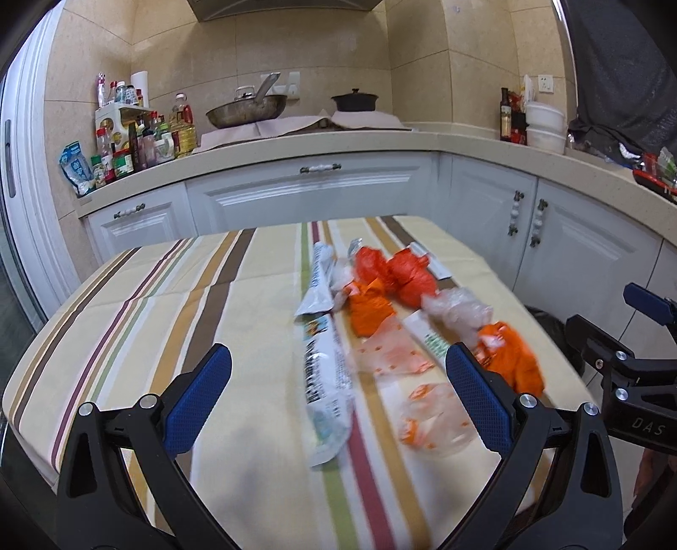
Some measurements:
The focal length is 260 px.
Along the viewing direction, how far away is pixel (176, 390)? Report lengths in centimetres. 7.1 centimetres
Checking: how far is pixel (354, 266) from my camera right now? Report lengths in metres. 0.287 metres
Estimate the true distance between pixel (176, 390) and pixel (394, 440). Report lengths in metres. 0.143 metres
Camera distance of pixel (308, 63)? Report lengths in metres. 0.944 metres
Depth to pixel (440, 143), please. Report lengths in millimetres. 733 millimetres
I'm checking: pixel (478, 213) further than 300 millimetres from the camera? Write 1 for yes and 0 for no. 1
